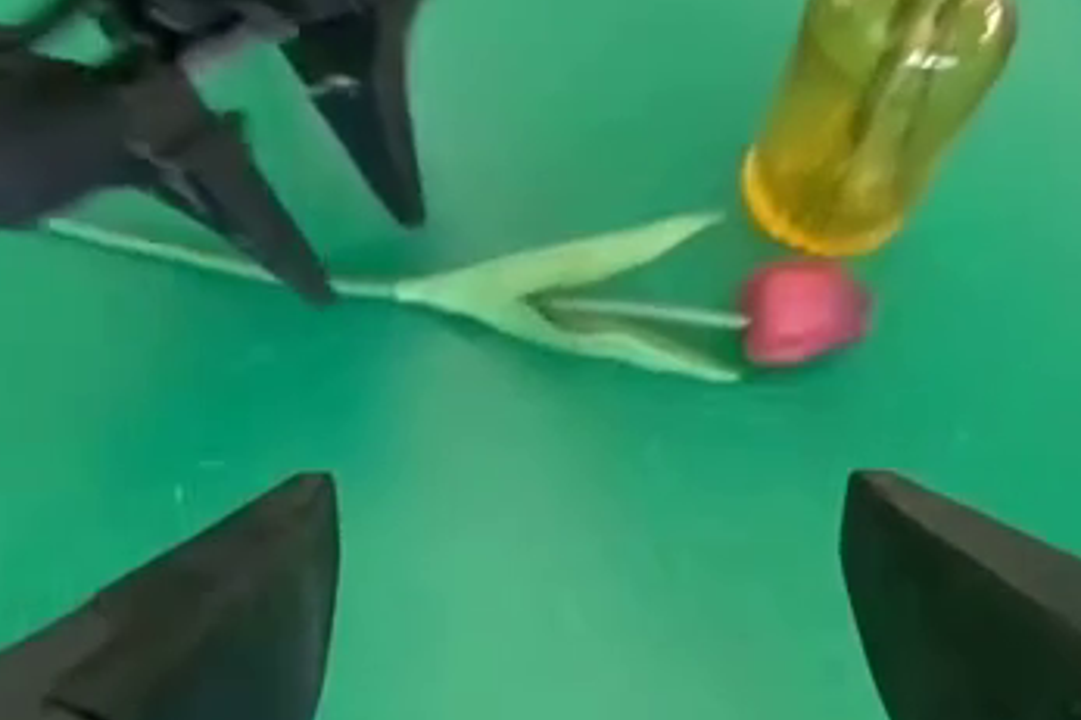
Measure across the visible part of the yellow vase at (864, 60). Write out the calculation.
True size ≈ 5.8 cm
Opposite edges: (801, 35), (975, 105)
Size in the image = √((975 - 801)² + (105 - 35)²) = 188 px
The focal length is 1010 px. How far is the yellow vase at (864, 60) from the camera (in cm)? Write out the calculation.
Distance from the camera = focal length · true size / size in the image = 1010 · 5.8 / 188 = 31.2 cm
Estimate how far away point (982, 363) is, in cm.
35.8
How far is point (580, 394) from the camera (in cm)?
34.1
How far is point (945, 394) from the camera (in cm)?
35.1
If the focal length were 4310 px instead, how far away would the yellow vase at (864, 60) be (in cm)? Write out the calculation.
Distance from the camera = focal length · true size / size in the image = 4310 · 5.8 / 188 = 133.0 cm
